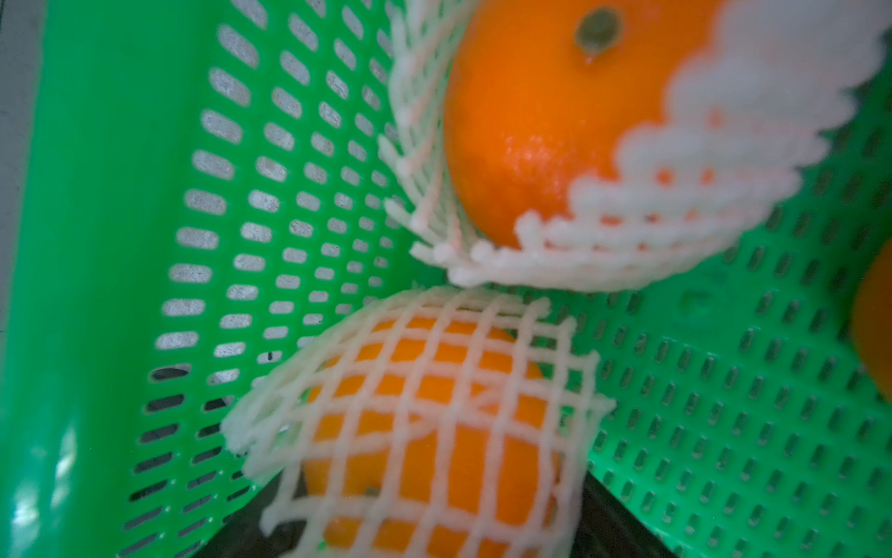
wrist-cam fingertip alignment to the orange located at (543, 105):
right: 20 millimetres; up: 90 millimetres
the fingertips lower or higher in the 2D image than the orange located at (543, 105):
lower
